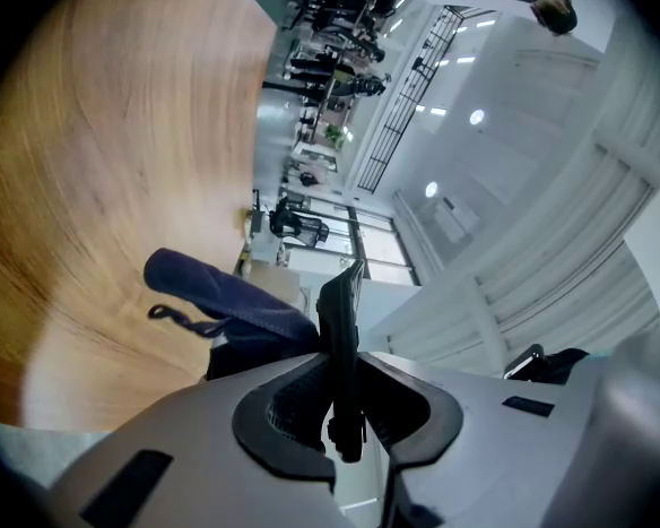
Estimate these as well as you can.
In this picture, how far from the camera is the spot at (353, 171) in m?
Around 5.84 meters
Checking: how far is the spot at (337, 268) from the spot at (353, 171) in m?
Around 3.98 meters
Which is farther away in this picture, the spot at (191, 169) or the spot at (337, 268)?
The spot at (337, 268)
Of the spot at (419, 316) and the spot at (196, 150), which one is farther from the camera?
The spot at (419, 316)
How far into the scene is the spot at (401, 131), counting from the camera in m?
Around 4.69 meters
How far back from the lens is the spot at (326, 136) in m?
Around 1.32 meters
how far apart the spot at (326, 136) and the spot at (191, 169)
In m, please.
Around 1.39 meters
